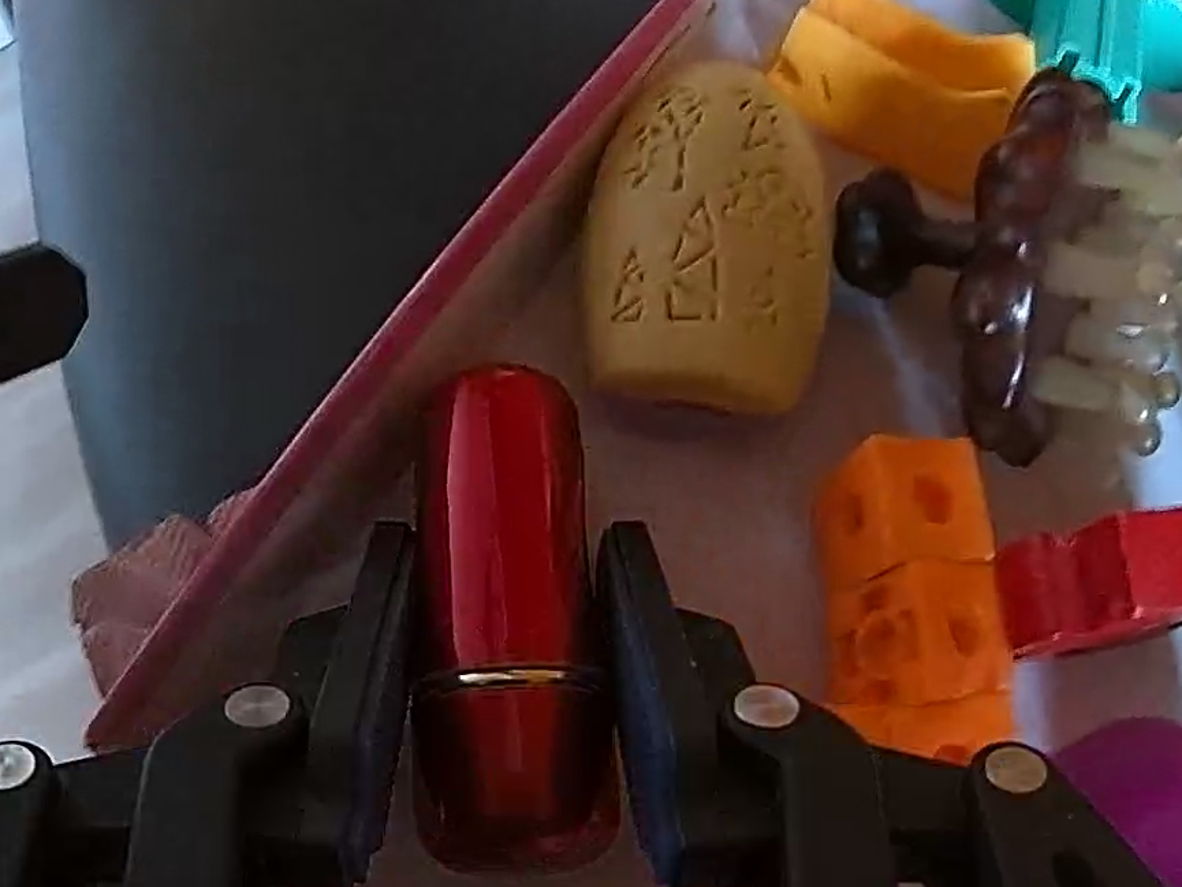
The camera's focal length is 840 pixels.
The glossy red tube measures 2 cm across.
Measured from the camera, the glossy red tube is 9 cm away.
